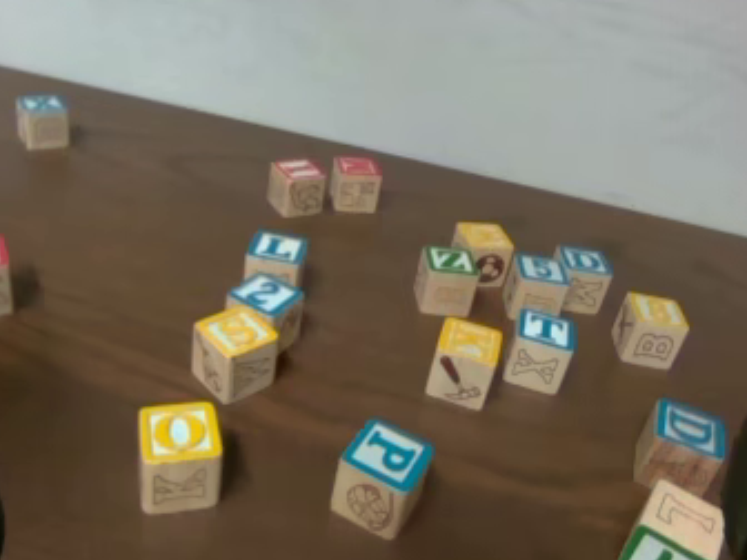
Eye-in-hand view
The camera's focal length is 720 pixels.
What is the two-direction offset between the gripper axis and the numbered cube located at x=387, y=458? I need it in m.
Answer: right 0.011 meters; down 0.118 meters
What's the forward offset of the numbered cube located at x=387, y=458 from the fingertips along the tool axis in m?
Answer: roughly 0.153 meters
